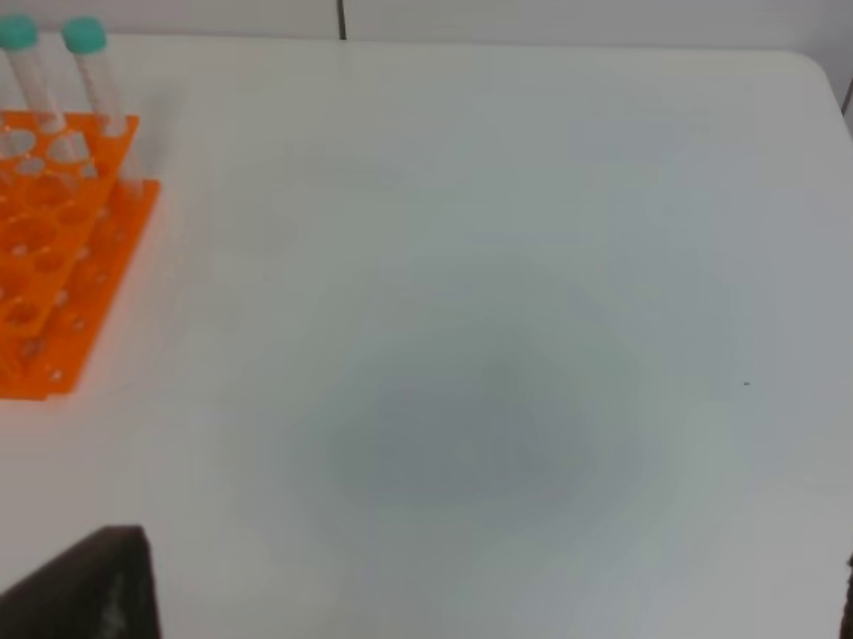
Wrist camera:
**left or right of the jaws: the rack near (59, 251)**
left

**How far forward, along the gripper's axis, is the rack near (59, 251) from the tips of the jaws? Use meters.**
0.335 m

